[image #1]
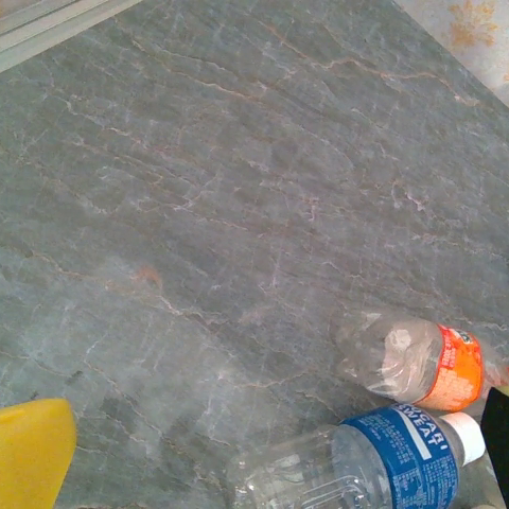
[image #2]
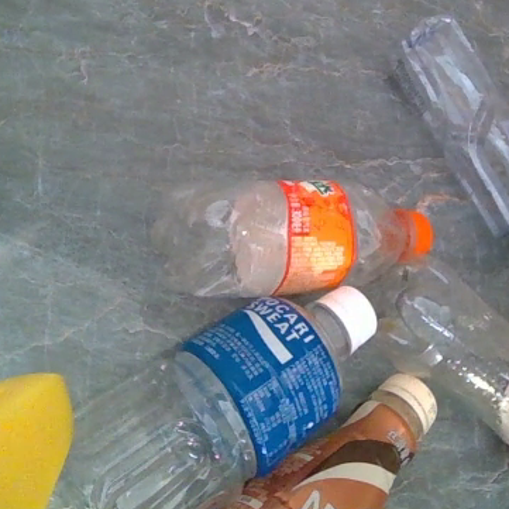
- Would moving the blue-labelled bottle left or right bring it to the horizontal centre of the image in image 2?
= right
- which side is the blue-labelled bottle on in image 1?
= right
